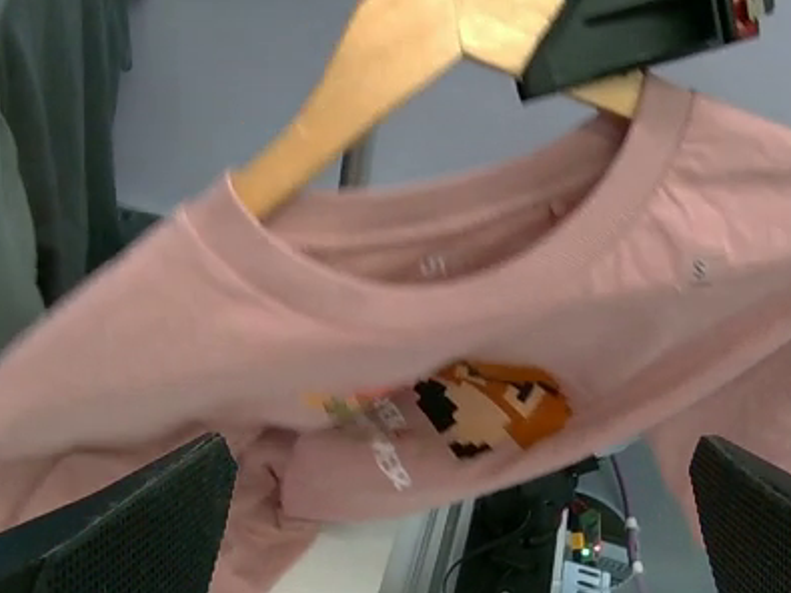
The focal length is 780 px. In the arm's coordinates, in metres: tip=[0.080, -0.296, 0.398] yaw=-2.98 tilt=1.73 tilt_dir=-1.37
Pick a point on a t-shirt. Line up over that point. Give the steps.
T-shirt: at (627, 311)
Where the gripper would land: below the image
Offset right in the image ≈ 0.092 m
Offset up in the image ≈ 0.175 m
Image right, in the arm's axes = (cos(yaw), sin(yaw)) = (cos(-2.98), sin(-2.98)) = (-0.987, -0.161)
Image up, in the arm's axes = (-sin(yaw), cos(yaw)) = (0.161, -0.987)
Move = offset right * image right + offset up * image up = 0.092 * (-0.987, -0.161) + 0.175 * (0.161, -0.987) = (-0.063, -0.188) m
New position = tip + move = (0.080, -0.296) + (-0.063, -0.188) = (0.017, -0.484) m
Length of the move = sqrt((-0.063)^2 + (-0.188)^2) = 0.198 m
Lined up before moving (within 0.02 m)? 0.198 >= 0.02, so no
